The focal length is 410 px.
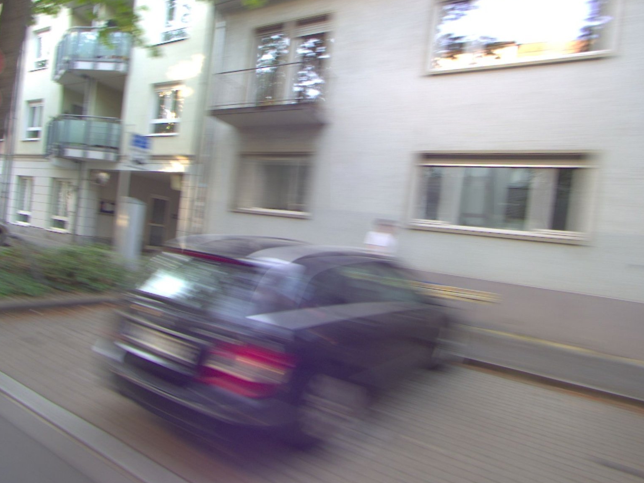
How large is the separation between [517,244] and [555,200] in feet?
18.7

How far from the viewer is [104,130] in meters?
13.7

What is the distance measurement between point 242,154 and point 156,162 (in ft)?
11.4

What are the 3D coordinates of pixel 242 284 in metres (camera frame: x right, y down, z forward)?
(-0.51, 0.27, 2.64)

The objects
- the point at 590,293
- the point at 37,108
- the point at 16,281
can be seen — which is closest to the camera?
the point at 16,281

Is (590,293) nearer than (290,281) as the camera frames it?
No

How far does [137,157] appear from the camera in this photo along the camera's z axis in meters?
9.29

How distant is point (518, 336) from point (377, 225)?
3.40 meters

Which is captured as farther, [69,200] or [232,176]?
[69,200]

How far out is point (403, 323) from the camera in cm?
374

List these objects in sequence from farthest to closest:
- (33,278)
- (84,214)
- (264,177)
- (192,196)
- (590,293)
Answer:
(84,214) → (264,177) → (192,196) → (590,293) → (33,278)

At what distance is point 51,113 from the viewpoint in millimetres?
16126

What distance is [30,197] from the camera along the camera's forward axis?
55.7 feet

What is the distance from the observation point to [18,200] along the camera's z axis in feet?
57.1

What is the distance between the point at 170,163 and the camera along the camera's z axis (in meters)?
12.4

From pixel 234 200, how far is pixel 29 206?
37.3 feet

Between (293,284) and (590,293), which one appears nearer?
(293,284)

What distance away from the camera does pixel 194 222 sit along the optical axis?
11.8 metres

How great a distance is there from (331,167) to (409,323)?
243 inches

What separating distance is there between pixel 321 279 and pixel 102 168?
1368 centimetres

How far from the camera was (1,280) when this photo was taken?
571cm

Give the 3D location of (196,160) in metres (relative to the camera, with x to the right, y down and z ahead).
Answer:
(-3.62, -2.24, 11.83)

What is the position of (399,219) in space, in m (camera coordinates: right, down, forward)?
(1.63, -0.44, 8.77)
